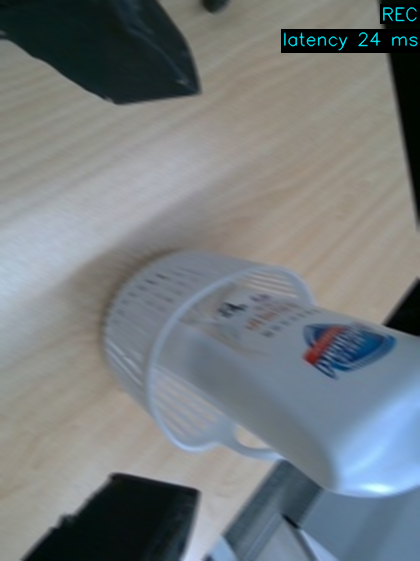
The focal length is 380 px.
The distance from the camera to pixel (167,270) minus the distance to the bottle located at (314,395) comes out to 10 cm.
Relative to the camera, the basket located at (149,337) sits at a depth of 21 cm.
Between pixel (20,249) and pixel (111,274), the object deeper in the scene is pixel (111,274).
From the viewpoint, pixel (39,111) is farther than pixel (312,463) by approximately 8 cm.
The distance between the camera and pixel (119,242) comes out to 28 cm.
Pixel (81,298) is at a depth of 27 cm.
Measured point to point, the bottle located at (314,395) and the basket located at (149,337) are 9 cm apart.
